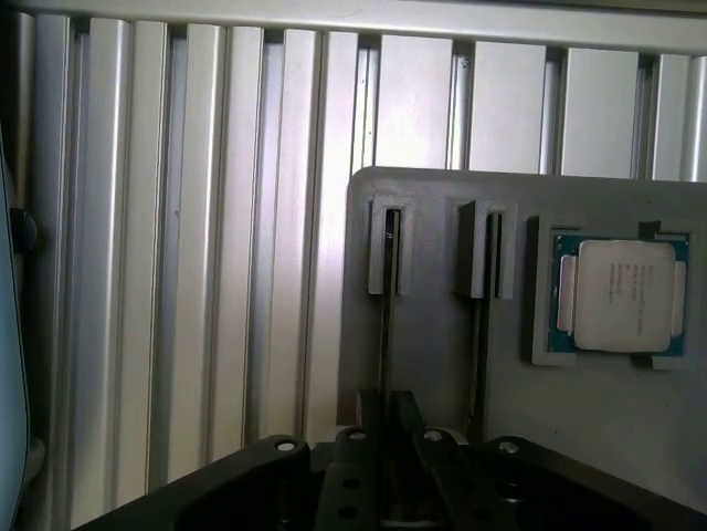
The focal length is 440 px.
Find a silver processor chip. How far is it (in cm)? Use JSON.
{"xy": [624, 293], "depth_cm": 16.3}
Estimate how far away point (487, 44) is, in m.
0.182
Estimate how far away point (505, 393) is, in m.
0.177
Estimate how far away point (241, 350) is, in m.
0.184
